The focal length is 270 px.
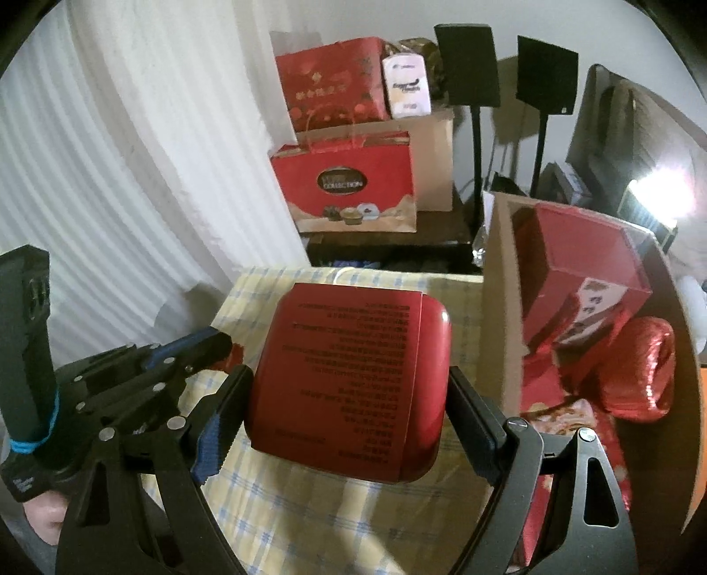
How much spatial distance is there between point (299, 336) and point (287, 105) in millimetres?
623

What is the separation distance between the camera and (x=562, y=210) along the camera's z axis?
0.199 m

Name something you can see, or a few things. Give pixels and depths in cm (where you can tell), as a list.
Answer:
- rounded red box [349,389]: 8.6 cm
- open cardboard box [499,310]
- white curtain [133,155]: 25.0 cm
- yellow checked cloth [354,509]: 19.0 cm
- tall red carton [583,274]

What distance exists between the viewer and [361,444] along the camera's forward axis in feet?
0.255

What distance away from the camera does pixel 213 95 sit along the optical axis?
1.009 feet

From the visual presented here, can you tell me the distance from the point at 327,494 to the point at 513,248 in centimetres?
27.4

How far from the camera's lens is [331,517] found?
187 mm

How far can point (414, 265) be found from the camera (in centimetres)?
68.5

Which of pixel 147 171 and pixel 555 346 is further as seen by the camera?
pixel 147 171

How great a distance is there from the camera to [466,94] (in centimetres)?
48.6

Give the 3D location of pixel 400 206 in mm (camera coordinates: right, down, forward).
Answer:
(123, -203, 605)

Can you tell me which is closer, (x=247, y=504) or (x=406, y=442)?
(x=406, y=442)

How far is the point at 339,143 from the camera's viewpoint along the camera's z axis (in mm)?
532

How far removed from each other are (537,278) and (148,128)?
486 millimetres

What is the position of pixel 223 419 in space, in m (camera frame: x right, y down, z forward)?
(-0.042, 0.042, 0.078)

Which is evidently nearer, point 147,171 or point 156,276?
point 147,171

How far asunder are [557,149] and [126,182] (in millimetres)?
1179

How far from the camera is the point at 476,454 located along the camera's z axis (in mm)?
71
